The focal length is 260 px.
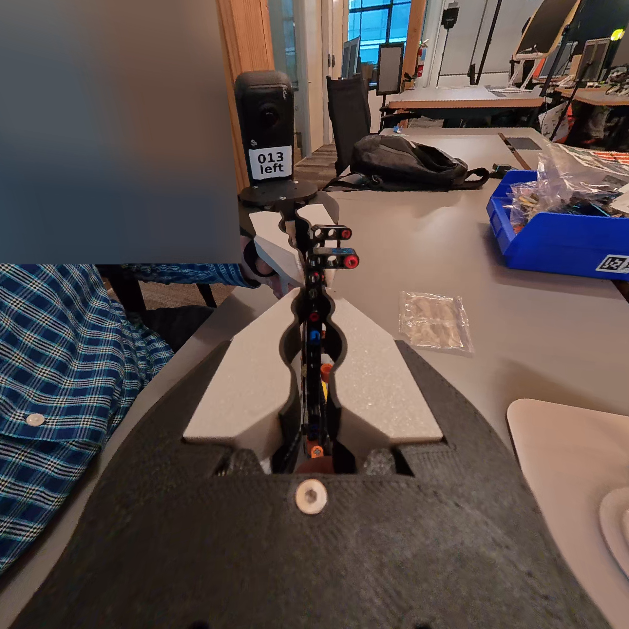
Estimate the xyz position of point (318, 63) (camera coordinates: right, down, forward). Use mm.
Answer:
(66, -3752, 3949)

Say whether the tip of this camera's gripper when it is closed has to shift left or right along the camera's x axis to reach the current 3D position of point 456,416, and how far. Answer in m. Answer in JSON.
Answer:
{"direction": "right", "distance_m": 0.036}

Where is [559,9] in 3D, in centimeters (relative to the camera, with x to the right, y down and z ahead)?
(128.3, -159.9, 138.1)

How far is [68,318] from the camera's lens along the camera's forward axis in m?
0.267

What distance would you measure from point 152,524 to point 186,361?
1.074 feet

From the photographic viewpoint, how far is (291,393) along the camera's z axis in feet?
0.244

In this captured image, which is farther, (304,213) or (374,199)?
(374,199)

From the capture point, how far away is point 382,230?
0.583 meters

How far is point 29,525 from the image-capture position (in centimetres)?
20.1

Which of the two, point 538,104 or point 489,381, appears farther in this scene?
point 538,104

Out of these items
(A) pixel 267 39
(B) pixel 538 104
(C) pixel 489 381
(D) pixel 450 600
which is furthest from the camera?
(B) pixel 538 104

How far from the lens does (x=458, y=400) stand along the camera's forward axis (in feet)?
0.240

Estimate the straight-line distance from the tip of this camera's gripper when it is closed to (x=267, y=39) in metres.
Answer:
0.757

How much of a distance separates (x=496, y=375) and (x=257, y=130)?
1.147 feet

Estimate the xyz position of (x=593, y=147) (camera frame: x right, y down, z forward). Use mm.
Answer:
(3609, -2160, 3414)

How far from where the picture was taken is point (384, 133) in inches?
57.20

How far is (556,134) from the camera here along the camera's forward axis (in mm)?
3526

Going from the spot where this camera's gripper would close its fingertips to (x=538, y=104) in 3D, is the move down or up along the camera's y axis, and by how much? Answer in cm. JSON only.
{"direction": "up", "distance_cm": 104.3}

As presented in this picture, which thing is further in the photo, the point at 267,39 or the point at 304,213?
the point at 267,39

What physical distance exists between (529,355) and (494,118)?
6.156ft

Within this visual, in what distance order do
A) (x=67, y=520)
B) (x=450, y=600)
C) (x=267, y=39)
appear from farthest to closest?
(x=267, y=39)
(x=67, y=520)
(x=450, y=600)

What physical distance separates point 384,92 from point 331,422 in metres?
2.882

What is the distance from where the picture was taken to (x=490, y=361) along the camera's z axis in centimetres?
31.9

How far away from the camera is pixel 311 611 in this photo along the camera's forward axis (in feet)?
0.123

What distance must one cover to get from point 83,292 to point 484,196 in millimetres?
869

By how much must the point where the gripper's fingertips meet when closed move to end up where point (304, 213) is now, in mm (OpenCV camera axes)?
(-9, -68, 63)

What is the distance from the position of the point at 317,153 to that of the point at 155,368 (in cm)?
483.5
